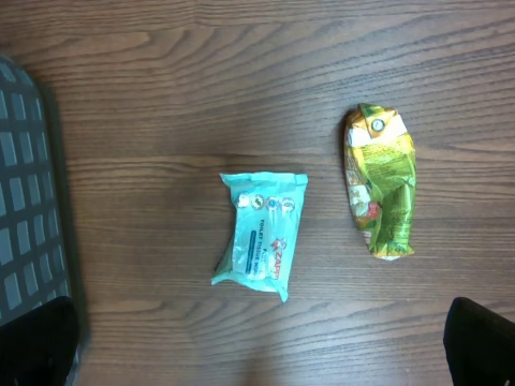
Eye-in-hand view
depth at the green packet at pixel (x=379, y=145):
0.292 meters
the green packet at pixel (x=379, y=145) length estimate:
0.131 meters
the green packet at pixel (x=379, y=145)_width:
0.063 meters
